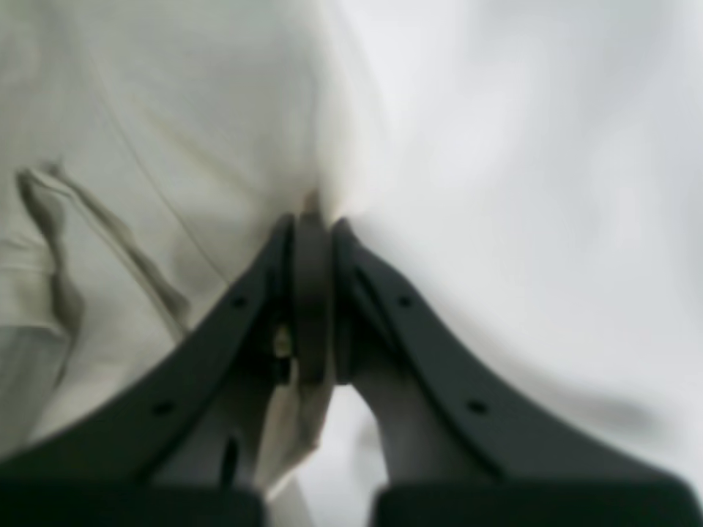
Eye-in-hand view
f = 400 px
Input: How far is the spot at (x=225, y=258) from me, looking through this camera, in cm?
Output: 13 centimeters
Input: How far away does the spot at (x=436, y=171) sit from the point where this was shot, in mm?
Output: 123 millimeters
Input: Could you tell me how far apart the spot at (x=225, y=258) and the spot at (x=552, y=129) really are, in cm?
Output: 10 centimeters
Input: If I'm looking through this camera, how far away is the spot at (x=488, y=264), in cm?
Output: 12 centimeters
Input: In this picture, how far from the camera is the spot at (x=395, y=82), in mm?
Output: 123 millimeters
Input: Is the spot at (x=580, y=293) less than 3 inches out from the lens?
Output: no
